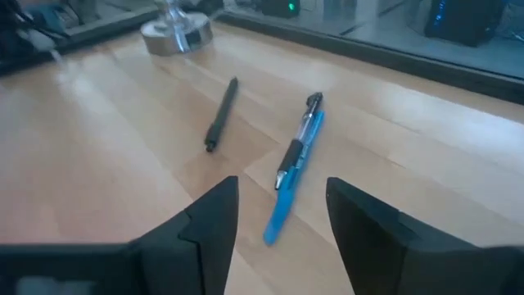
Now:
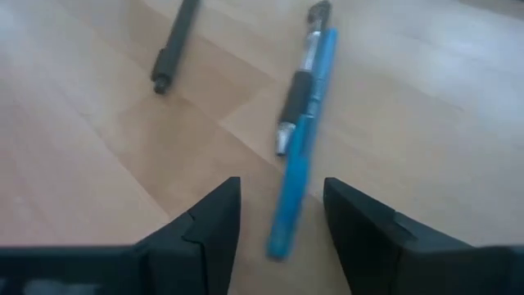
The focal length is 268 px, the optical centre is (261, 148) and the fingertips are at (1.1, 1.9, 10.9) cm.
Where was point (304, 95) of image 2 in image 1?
[296, 154]
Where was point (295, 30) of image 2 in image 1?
[297, 112]
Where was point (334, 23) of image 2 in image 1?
[324, 106]
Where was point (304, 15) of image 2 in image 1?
[305, 102]
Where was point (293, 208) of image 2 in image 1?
[281, 218]
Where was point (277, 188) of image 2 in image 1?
[272, 207]
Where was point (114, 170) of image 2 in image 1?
[182, 197]
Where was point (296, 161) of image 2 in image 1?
[285, 193]
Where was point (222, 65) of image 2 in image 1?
[248, 134]
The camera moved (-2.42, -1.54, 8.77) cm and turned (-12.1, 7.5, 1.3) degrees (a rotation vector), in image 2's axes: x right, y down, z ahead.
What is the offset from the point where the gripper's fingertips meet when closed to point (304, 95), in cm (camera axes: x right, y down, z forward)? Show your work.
Match in image 1: (296, 154)
Lens distortion: small
Corrected for the turn = (296, 154) rotated by (12.1, -7.5, -1.3) degrees = (260, 96)
Shift in x = 260 - 304 = -44 px
Pixels from centre = 260 - 261 = -1 px
Depth = (focal length × move right - pixels from centre × move ahead) / shift = (268 × (-2.42) - (-1) × 8.77) / (-44) = (-648.56 - (-8.77)) / (-44) = -639.79 / (-44) = 14.5 cm
Right of the camera = (x - centre x) × depth / focal length = (304 - 261) × 14.5 / 268 = 2.3 cm
Down from the camera = (y - centre y) × depth / focal length = (95 - 148) × 14.5 / 268 = -2.9 cm
From the fingertips = (right, down, depth) - fingertips = (2.3, -2.9, 14.5) - (1.1, 1.9, 10.9) = (1.2, -4.8, 3.6) cm
Would closing now pinch that exact spot? no
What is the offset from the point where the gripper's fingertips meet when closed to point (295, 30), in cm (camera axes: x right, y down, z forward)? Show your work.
Match in image 1: (297, 112)
Lens distortion: small
Corrected for the turn = (297, 112) rotated by (12.1, -7.5, -1.3) degrees = (261, 52)
Shift in x = 261 - 295 = -34 px
Pixels from centre = 261 - 261 = 0 px
Depth = (focal length × move right - pixels from centre × move ahead) / shift = (268 × (-2.42) - 0 × 8.77) / (-34) = (-648.56 - 0) / (-34) = -648.56 / (-34) = 19.1 cm
Right of the camera = (x - centre x) × depth / focal length = (295 - 261) × 19.1 / 268 = 2.4 cm
Down from the camera = (y - centre y) × depth / focal length = (30 - 148) × 19.1 / 268 = -8.4 cm
From the fingertips = (right, down, depth) - fingertips = (2.4, -8.4, 19.1) - (1.1, 1.9, 10.9) = (1.3, -10.3, 8.2) cm
Would closing now pinch that exact spot? no
